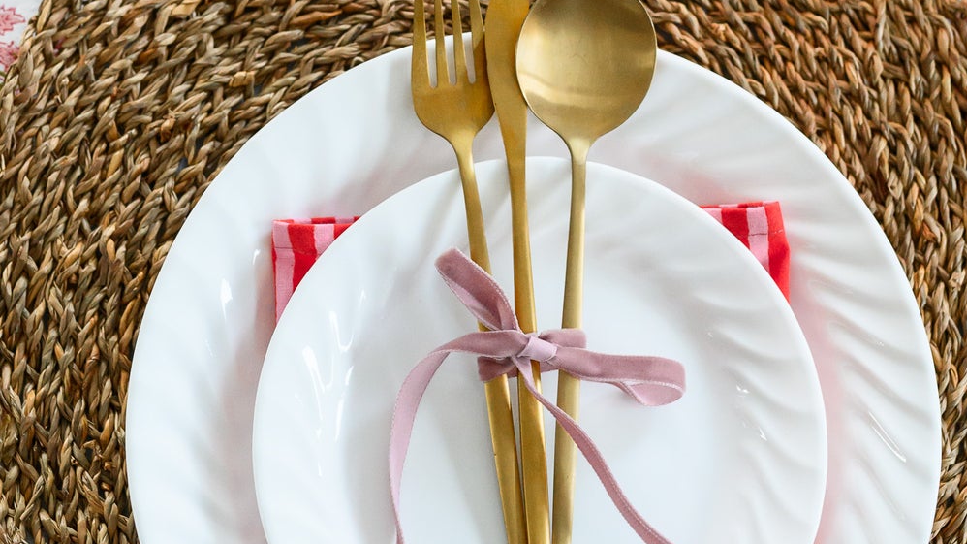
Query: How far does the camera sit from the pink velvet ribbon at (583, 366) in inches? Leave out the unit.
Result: 27.0
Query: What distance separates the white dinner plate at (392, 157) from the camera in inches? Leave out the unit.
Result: 28.6
